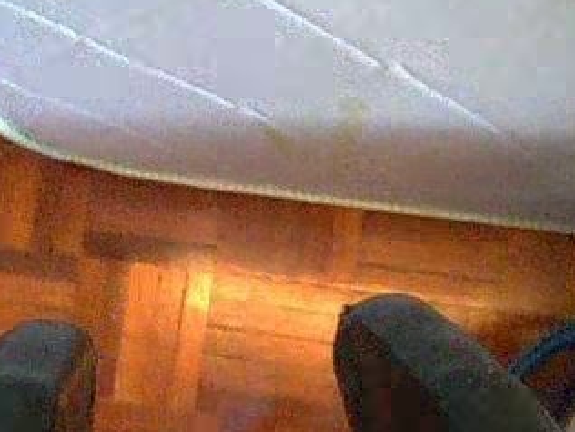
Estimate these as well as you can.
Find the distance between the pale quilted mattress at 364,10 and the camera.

approximately 34.5 cm

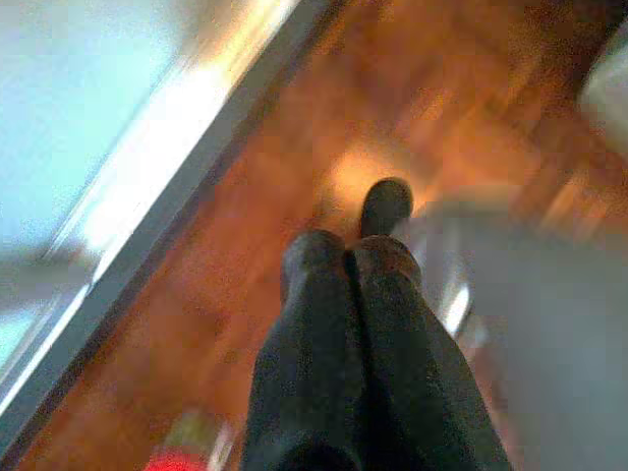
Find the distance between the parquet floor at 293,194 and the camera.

approximately 62.3 cm

